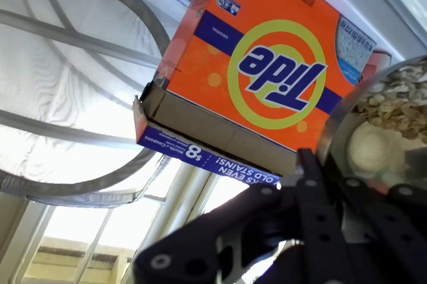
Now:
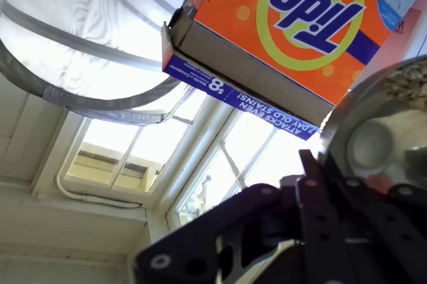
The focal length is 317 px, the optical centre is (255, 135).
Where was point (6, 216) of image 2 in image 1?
out of view
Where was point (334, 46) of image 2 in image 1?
[304, 103]
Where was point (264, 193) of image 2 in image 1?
on the gripper
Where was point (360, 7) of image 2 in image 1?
[323, 66]
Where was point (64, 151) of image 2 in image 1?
[21, 249]
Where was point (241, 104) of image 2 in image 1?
[221, 169]
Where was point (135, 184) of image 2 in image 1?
[104, 277]
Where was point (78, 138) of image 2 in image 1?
[38, 233]
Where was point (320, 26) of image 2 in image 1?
[288, 86]
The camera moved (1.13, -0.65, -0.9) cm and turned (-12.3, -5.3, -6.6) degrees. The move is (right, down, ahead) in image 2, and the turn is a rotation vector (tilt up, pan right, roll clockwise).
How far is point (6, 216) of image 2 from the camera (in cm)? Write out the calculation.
Same point in image 1: out of view, so can't triangulate
Depth ~ 152.2 cm
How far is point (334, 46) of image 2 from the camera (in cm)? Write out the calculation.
Same point in image 1: (304, 103)
Lens distortion: small
Corrected for the turn = (304, 103) rotated by (12.3, 5.3, 6.6) degrees = (345, 38)
Parallax in x = 345 - 334 = 11 px
Pixels from centre = 345 - 255 = 90 px
Depth = (focal length * move right - pixels from centre * move ahead) / parallax = (317 * 1.13 - 90 * (-0.9)) / 11 = (358.21 - (-81)) / 11 = 439.21 / 11 = 39.9 cm
